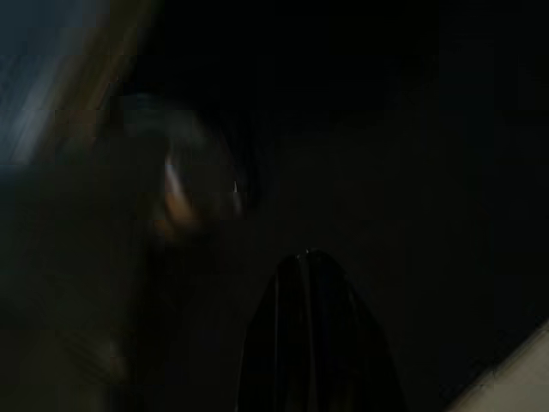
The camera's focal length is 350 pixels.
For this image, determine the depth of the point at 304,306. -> I'd estimate 7.9 cm.
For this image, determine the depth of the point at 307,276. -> I'd estimate 8.6 cm.
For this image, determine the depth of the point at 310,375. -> I'd estimate 6.8 cm.
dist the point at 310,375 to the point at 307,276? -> ~2.4 cm
